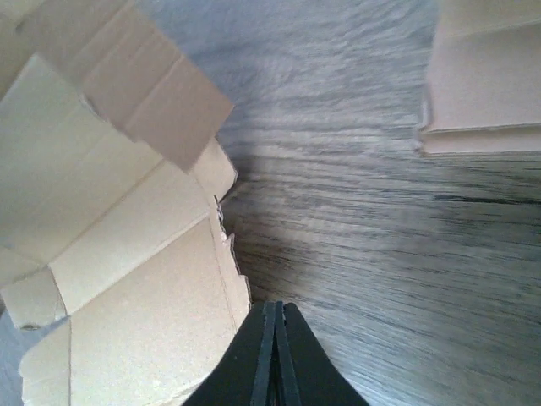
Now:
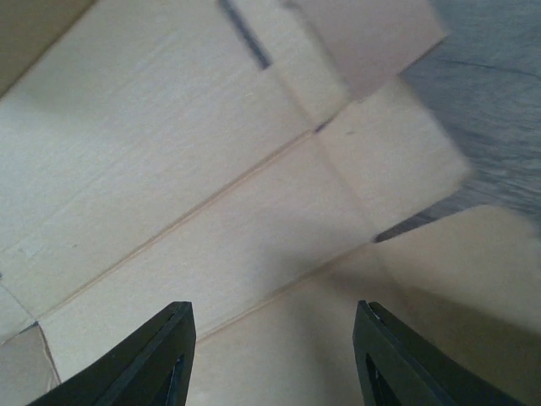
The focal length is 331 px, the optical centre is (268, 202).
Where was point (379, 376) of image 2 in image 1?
on the gripper
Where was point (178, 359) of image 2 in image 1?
on the gripper
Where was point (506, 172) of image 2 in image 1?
[347, 42]
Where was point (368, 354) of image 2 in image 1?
on the gripper
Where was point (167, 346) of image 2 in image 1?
on the gripper
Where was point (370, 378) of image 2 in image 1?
on the gripper
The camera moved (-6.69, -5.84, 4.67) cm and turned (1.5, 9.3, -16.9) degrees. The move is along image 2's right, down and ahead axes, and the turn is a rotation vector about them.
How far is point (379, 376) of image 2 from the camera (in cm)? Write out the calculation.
In image 1: it moves with the camera, so can't triangulate
Depth ≈ 8.3 cm
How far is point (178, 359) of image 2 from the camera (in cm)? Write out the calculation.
In image 1: it moves with the camera, so can't triangulate
Depth ≈ 8.8 cm
